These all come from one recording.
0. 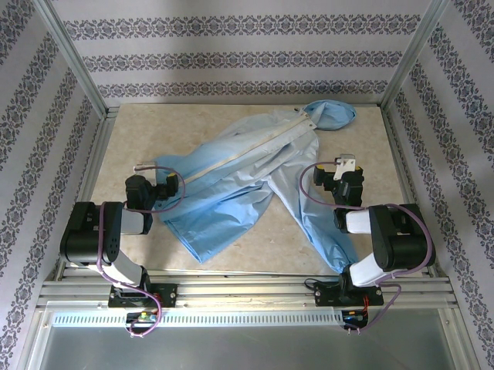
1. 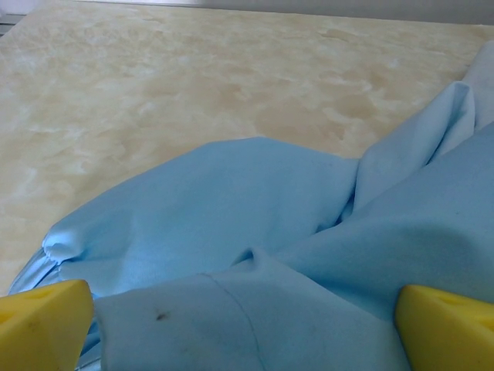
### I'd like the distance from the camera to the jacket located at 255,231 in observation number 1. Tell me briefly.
Depth: 16.5 centimeters.

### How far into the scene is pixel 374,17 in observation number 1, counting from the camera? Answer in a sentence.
Pixel 374,17 in observation number 1 sits about 41.0 centimeters away.

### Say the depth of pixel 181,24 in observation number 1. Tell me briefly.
Depth: 35.4 centimeters.

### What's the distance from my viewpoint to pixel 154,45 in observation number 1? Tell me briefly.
Depth: 31.8 centimeters.

